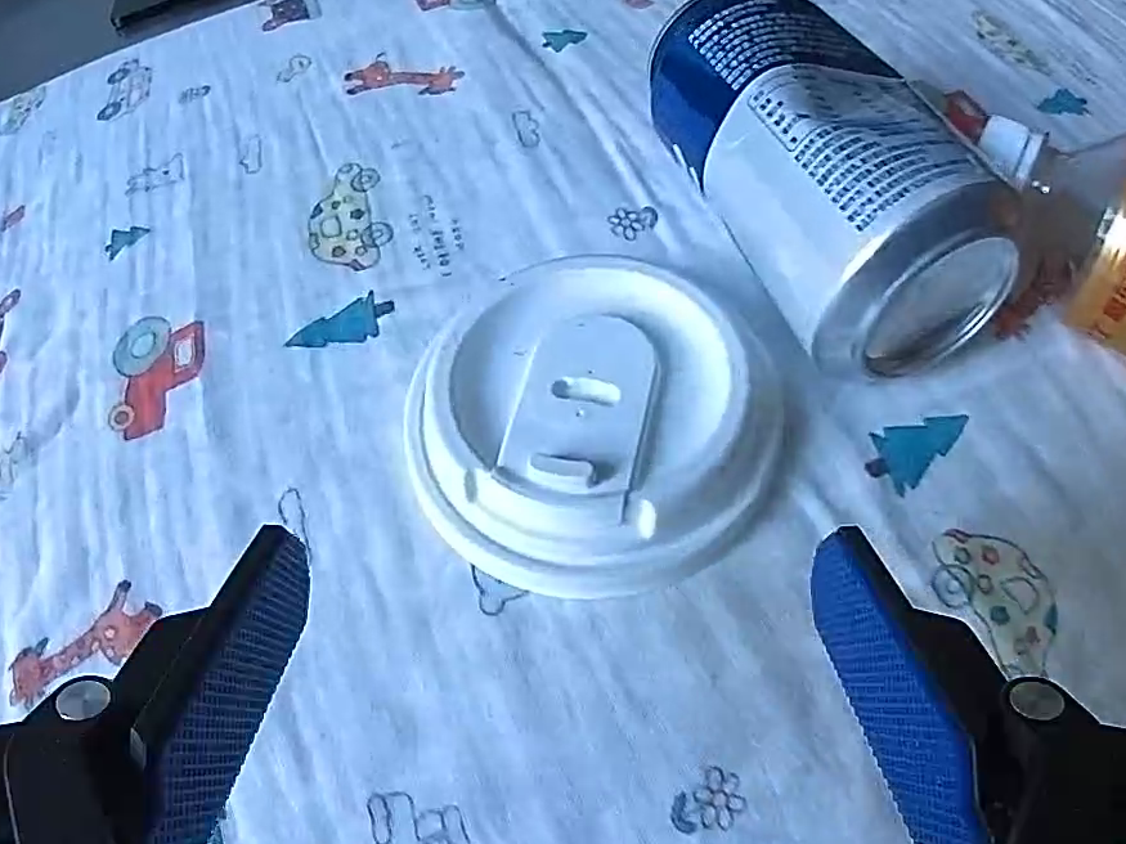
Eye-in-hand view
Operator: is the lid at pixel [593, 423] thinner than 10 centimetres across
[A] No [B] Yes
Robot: [B] Yes
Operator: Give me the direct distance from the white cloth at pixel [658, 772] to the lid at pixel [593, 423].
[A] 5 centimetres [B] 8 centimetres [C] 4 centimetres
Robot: [B] 8 centimetres
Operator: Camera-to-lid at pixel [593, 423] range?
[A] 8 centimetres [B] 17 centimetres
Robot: [B] 17 centimetres
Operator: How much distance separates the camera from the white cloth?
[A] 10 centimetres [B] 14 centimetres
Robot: [B] 14 centimetres
